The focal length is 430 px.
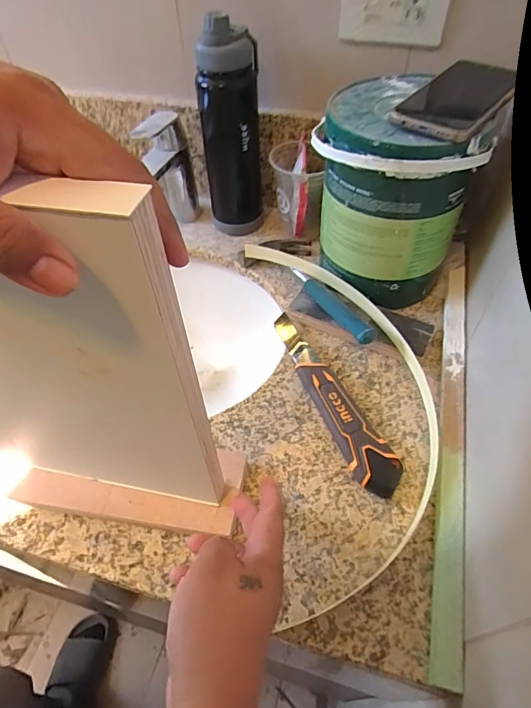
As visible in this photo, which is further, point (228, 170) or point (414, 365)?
point (228, 170)

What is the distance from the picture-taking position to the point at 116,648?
108.0cm

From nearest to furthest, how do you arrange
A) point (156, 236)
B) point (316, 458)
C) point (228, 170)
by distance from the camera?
point (156, 236) < point (316, 458) < point (228, 170)

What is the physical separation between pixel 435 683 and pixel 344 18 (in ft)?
2.219

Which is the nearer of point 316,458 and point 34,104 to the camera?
point 34,104

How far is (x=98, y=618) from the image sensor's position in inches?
43.26

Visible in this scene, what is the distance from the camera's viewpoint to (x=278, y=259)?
0.592 metres

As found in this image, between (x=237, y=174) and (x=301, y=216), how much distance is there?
0.111 m

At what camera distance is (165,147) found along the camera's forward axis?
606mm

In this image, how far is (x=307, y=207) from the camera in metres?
0.621

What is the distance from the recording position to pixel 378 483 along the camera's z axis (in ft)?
1.347

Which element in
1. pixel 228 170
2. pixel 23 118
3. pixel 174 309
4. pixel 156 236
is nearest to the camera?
pixel 23 118

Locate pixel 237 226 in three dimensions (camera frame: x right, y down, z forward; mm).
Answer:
(-44, -199, 676)

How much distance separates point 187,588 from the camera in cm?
25.8

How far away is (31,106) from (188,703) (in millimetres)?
282

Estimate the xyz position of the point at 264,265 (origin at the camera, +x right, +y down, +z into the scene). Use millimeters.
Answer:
(-2, -130, 633)

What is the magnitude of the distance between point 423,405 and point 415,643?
22.9cm

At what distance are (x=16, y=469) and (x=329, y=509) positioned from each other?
0.309 metres

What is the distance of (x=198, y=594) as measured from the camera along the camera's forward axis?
0.251 m

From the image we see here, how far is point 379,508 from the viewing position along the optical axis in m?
0.410

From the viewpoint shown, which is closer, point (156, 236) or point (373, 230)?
point (156, 236)

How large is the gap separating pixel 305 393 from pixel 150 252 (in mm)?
336

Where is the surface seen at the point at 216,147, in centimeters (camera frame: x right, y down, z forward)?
(-7.3, -30.6, 64.1)
